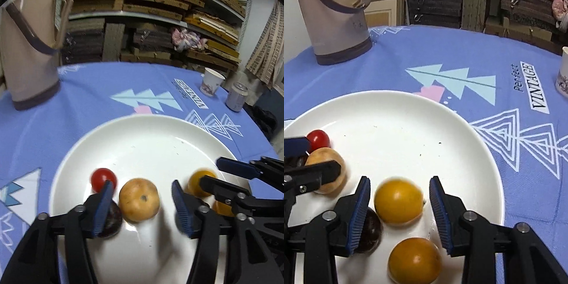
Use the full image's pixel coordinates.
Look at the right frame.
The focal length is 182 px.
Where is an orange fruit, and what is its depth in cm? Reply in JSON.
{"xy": [399, 202], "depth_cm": 12.1}
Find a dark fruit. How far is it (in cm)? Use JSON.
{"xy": [372, 230], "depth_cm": 12.3}
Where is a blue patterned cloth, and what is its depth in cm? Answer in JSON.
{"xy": [550, 193], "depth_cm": 13.9}
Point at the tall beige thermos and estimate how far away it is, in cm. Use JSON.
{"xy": [334, 7], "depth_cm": 28.7}
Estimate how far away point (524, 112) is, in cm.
22.1
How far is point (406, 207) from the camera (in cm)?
12.1
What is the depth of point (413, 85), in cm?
28.7
